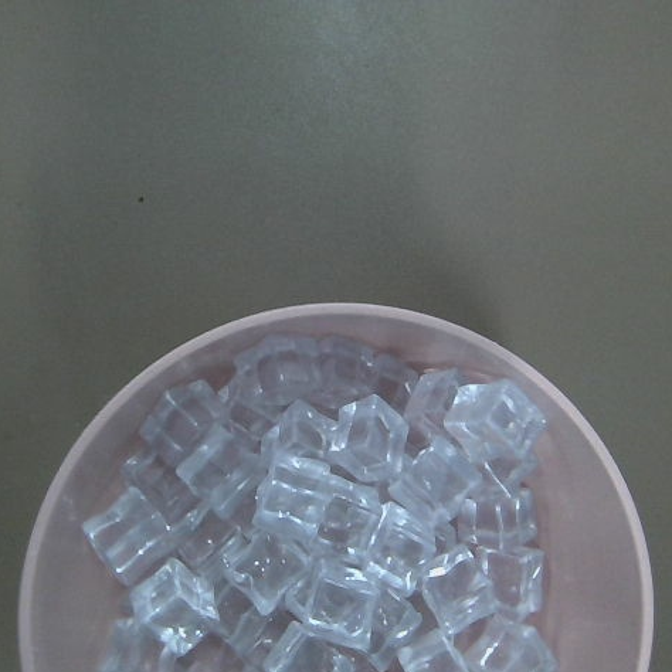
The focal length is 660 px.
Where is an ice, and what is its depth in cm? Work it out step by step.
Location: (509, 651)
Endpoints: (468, 648), (547, 648)
Size in the image = 547 - 468 = 79 px
True size ≈ 2.9 cm
Depth = focal length · true size / size in the image = 660 · 2.9 / 79 = 24.2 cm
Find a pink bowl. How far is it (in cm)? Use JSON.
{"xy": [594, 623], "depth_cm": 23.0}
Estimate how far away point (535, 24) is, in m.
0.30
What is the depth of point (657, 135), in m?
0.30
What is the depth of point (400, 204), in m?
0.30
